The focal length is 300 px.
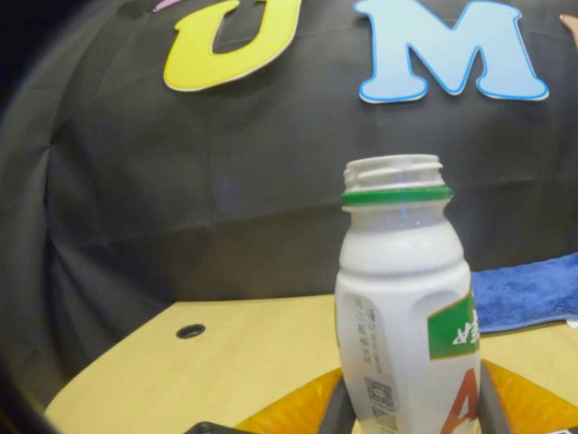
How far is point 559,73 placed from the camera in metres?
0.34

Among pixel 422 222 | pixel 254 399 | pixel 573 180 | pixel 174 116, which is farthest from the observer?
pixel 174 116

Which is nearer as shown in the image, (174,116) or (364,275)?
(364,275)

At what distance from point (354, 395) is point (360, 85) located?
503 millimetres

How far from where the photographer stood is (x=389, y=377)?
0.08 metres

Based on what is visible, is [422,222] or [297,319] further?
[297,319]

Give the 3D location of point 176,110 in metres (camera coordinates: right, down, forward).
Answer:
(-0.261, -0.246, 0.560)

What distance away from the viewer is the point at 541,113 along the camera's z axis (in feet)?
1.21

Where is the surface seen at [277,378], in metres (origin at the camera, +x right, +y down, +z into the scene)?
(-0.031, 0.210, 0.305)

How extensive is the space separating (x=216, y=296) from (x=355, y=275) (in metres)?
0.54

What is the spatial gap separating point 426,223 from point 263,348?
1.232 feet

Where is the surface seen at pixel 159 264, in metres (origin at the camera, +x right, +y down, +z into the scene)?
(-0.300, 0.105, 0.607)

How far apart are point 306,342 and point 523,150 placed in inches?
20.35

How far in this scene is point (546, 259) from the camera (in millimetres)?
389

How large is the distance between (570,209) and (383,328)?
1.862 ft

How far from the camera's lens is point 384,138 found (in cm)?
45.7

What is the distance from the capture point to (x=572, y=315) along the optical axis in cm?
21.7

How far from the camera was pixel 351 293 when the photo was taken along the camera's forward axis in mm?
94

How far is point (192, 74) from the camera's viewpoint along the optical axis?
0.54 metres

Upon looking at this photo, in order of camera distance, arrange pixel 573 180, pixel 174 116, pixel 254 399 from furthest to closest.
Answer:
pixel 174 116
pixel 573 180
pixel 254 399

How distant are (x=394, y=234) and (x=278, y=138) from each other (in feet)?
1.48

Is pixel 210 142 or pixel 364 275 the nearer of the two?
pixel 364 275

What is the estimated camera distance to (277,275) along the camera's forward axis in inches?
21.02
